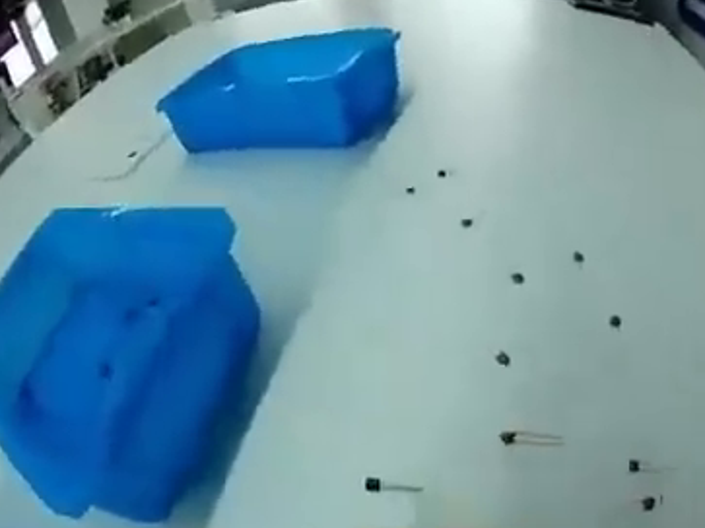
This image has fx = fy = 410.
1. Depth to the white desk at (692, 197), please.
approx. 19.3 centimeters
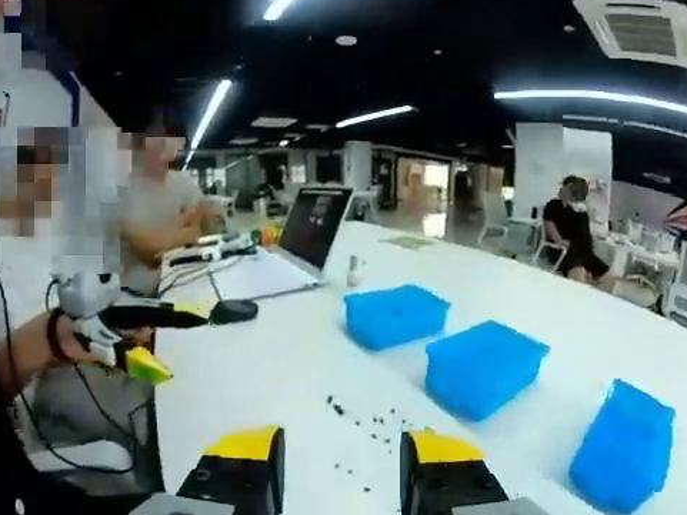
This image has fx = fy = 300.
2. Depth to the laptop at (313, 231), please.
approx. 81.8 centimeters
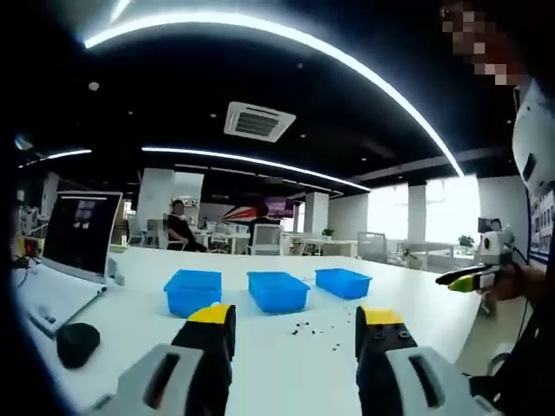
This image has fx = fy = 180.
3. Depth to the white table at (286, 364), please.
approx. 19.5 centimeters
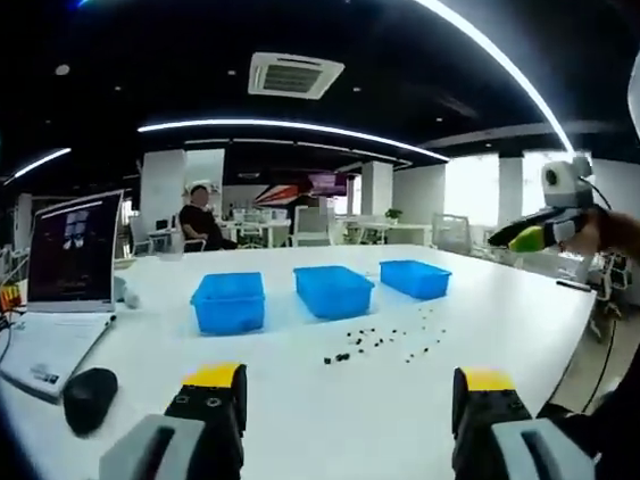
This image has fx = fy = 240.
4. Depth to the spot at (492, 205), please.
approx. 392.3 centimeters
